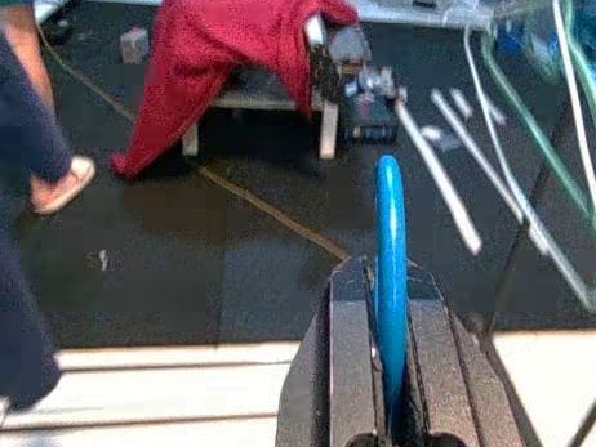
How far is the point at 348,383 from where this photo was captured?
0.07 meters

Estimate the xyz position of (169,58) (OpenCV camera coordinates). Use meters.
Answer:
(-0.314, -0.407, 1.290)

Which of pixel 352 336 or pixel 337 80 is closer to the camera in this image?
pixel 352 336

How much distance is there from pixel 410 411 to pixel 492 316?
1004mm

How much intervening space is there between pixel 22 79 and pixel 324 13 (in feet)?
3.37

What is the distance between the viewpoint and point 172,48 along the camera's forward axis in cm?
128.3

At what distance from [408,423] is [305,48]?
4.231 feet

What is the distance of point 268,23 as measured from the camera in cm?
131.0

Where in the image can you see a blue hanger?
(392, 247)

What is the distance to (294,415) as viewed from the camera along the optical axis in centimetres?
7.2

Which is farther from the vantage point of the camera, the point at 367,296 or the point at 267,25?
the point at 267,25

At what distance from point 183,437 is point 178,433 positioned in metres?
0.01

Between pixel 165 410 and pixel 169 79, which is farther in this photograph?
pixel 169 79

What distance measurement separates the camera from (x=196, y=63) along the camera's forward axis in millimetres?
1270

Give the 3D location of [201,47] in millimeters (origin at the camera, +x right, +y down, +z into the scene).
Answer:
(-234, -434, 1278)

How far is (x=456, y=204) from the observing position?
1.47m

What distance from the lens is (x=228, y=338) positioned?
1.06 m

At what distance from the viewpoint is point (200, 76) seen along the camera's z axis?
1282mm
